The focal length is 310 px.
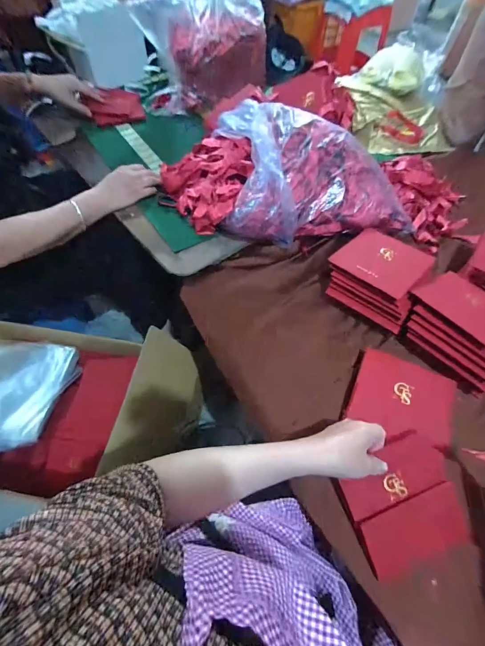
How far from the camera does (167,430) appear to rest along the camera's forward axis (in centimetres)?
67.9

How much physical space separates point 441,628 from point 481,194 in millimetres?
951

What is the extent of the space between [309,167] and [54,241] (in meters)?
0.530

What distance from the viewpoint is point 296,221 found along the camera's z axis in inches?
23.32

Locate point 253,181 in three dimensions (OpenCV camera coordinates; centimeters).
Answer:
(2.1, -26.3, 56.4)

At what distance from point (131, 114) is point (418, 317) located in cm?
92.5

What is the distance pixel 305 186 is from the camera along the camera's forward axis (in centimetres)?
59.6

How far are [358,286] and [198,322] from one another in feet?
1.012

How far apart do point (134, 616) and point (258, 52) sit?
1.182 m

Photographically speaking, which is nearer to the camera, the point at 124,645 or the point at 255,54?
the point at 124,645

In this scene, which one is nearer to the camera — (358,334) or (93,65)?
(358,334)

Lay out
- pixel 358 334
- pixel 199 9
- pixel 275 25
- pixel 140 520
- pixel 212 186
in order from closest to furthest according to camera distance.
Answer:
pixel 140 520, pixel 358 334, pixel 212 186, pixel 199 9, pixel 275 25

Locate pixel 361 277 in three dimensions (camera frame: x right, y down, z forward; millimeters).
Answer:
(206, -79, 531)

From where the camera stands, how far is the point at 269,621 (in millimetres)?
221

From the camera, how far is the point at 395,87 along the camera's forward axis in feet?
3.441

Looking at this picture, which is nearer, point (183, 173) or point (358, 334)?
point (358, 334)

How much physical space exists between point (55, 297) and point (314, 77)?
949 mm

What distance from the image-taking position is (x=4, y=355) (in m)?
0.766

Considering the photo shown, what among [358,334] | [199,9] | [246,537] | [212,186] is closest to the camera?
[246,537]

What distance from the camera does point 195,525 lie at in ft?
1.389

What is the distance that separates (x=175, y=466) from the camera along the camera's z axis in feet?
1.110

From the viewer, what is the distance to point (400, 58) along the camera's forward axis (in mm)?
1061

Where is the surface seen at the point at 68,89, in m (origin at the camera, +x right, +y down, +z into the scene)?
(-0.452, -0.609, 0.794)
